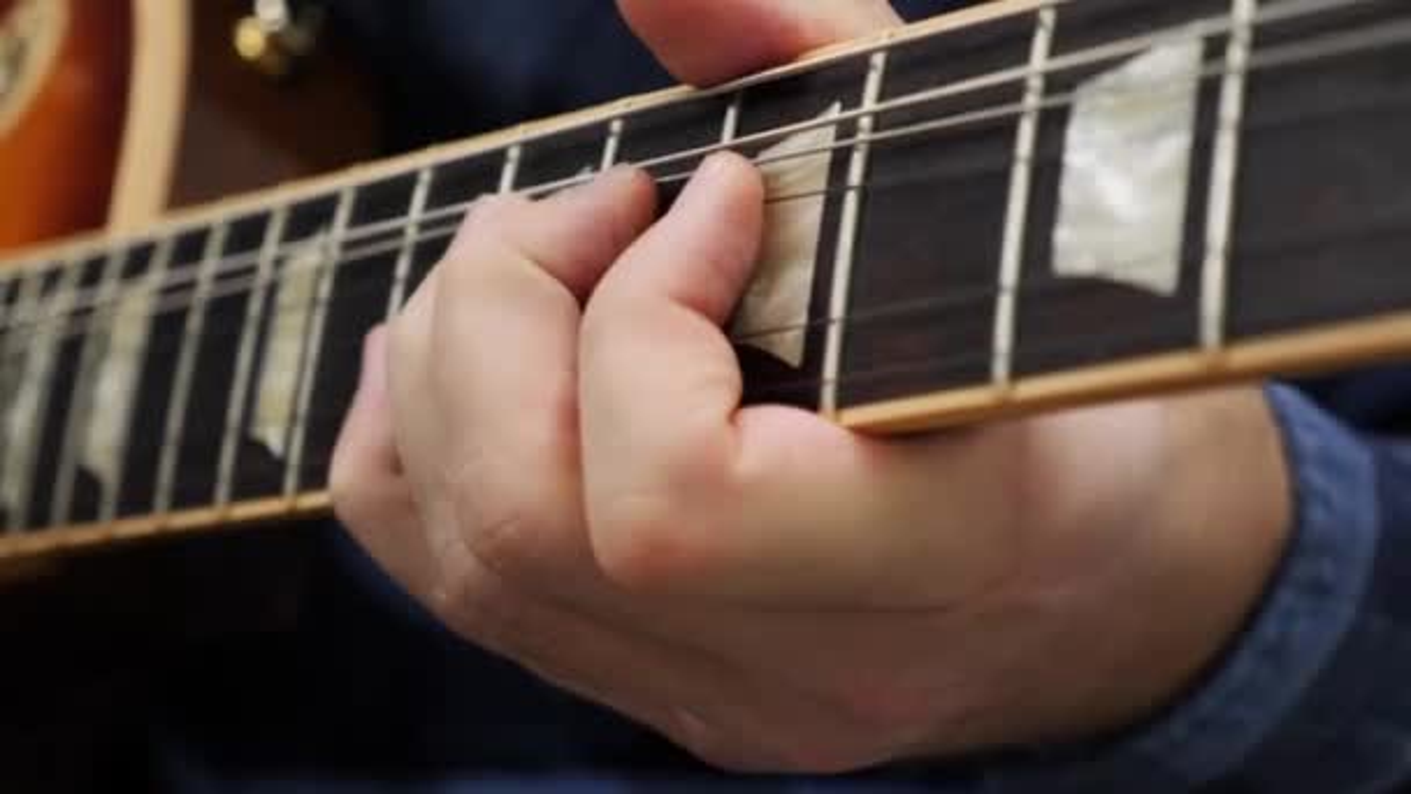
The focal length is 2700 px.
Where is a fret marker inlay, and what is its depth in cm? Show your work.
Position in the image: (1131, 170)
Edge pixels: (1108, 279), (1156, 45)
Apparent size = sqrt((1156 - 1108)**2 + (279 - 45)**2) = 239 px
Actual size ~ 2.9 cm
Depth = focal length * actual size / apparent size = 2700 * 2.9 / 239 = 32.8 cm
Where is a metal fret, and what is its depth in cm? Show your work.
Position in the image: (848, 233)
Edge pixels: (825, 414), (880, 52)
Apparent size = sqrt((880 - 825)**2 + (414 - 52)**2) = 366 px
Actual size ~ 4.9 cm
Depth = focal length * actual size / apparent size = 2700 * 4.9 / 366 = 36.1 cm
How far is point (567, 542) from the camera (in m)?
0.370
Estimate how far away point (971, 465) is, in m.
0.347
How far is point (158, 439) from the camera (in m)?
0.510
